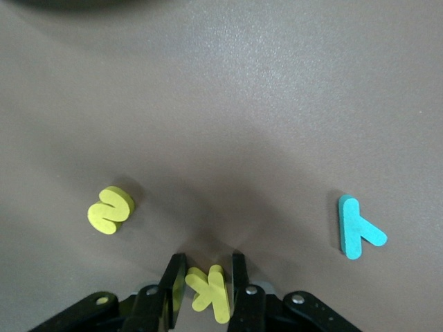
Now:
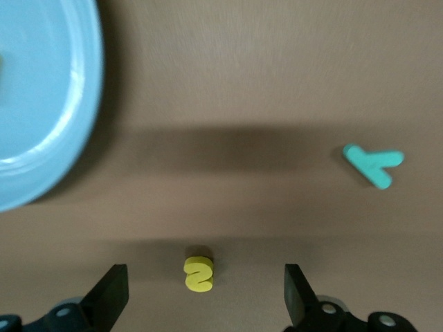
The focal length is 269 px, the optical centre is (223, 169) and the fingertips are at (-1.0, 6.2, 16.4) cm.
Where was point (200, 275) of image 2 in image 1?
[112, 211]
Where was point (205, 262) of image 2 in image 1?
[128, 202]
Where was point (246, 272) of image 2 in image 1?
[159, 244]
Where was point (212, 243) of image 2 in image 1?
[151, 190]
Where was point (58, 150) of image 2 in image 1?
out of view
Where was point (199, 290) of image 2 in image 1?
[97, 226]
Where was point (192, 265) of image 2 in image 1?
[112, 195]
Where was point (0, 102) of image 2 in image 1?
out of view
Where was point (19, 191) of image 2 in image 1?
out of view
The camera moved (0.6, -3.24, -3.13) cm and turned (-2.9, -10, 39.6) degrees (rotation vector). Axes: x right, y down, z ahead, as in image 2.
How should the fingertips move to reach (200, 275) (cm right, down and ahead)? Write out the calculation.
In image 1: (112, 211)
Lens distortion: small
Without the rotation = (112, 211) rotated by (2.9, 10, -39.6) degrees = (205, 239)
Disparity in y = 239 − 275 = -36 px
Pixels from centre = 239 − 169 = 70 px
Depth = (focal length × move down − pixels from centre × move ahead) / disparity = (269 × (-3.24) − 70 × (-3.13)) / (-36) = (-871.56 − (-219.1)) / (-36) = -652.46 / (-36) = 18.1 cm
Right of the camera = (x − centre x) × depth / focal length = (200 − 223) × 18.1 / 269 = -1.5 cm
Down from the camera = (y − centre y) × depth / focal length = (275 − 169) × 18.1 / 269 = 7.1 cm
From the fingertips = (right, down, depth) − fingertips = (-1.5, 7.1, 18.1) − (-1.0, 6.2, 16.4) = (-0.5, 0.9, 1.7) cm
Between the fingers? no
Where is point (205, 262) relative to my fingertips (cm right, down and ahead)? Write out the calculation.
In image 1: (128, 202)
Lens distortion: small
Without the rotation = (128, 202) rotated by (2.9, 10, -39.6) degrees = (211, 224)
Disparity in y = 224 − 262 = -38 px
Pixels from centre = 224 − 169 = 55 px
Depth = (focal length × move down − pixels from centre × move ahead) / disparity = (269 × (-3.24) − 55 × (-3.13)) / (-38) = (-871.56 − (-172.15)) / (-38) = -699.41 / (-38) = 18.4 cm
Right of the camera = (x − centre x) × depth / focal length = (205 − 223) × 18.4 / 269 = -1.2 cm
Down from the camera = (y − centre y) × depth / focal length = (262 − 169) × 18.4 / 269 = 6.4 cm
From the fingertips = (right, down, depth) − fingertips = (-1.2, 6.4, 18.4) − (-1.0, 6.2, 16.4) = (-0.2, 0.2, 2.0) cm
Between the fingers? no
